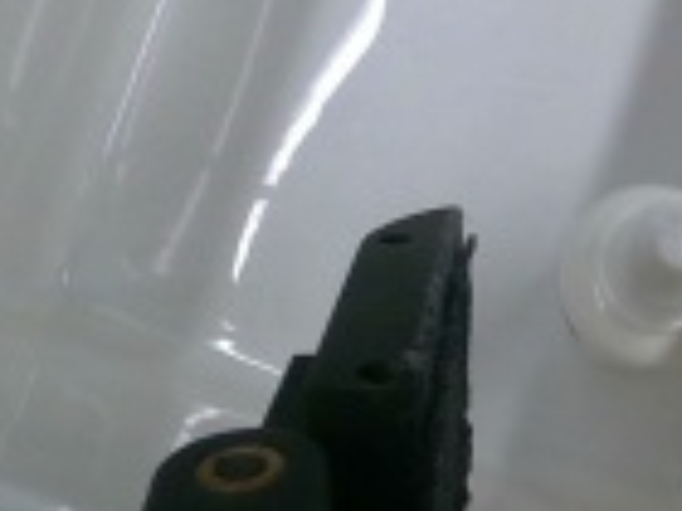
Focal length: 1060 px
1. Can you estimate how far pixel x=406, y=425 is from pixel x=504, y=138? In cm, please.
about 16.3 centimeters
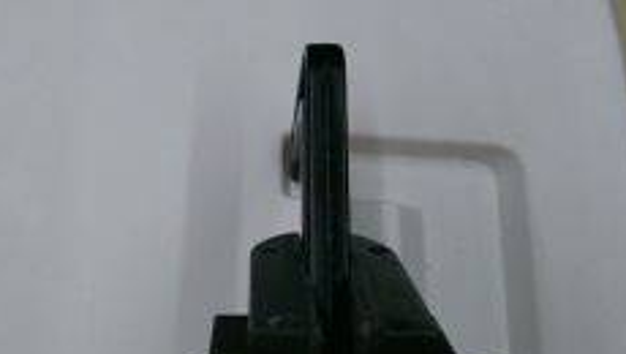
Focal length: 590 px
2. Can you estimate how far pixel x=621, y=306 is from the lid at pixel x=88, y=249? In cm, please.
about 10.7 centimeters
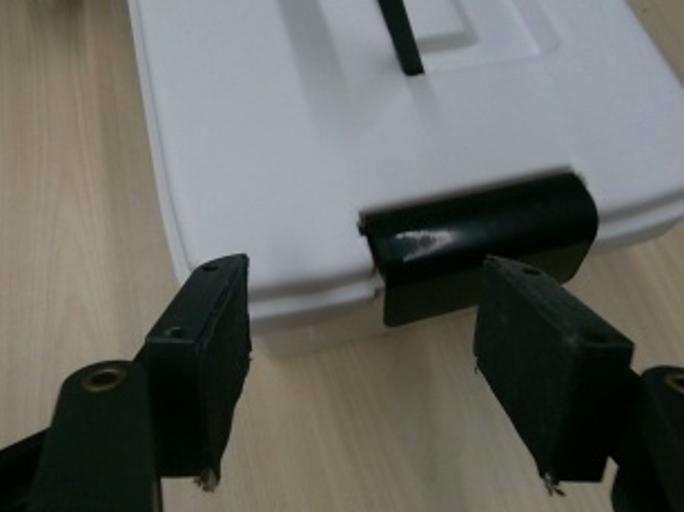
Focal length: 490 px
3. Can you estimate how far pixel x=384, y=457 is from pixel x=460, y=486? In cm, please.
about 4.0 centimeters
